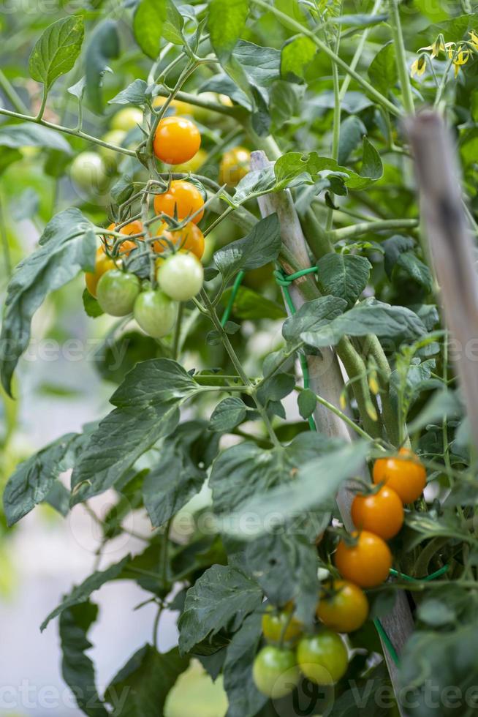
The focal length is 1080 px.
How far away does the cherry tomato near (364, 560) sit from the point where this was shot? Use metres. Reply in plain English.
Roughly 0.550 m from the viewpoint.
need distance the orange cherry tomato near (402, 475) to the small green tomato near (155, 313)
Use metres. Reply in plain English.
I'd say 0.156 m.
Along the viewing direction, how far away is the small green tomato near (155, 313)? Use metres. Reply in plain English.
Approximately 0.548 m.
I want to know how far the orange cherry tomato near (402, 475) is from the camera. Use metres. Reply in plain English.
Approximately 0.571 m.
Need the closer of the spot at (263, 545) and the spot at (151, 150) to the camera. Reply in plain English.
The spot at (263, 545), by the look of it.
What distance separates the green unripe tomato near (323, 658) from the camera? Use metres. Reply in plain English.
0.530 m from the camera.
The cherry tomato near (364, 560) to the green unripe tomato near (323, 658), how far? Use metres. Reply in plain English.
approx 0.054 m
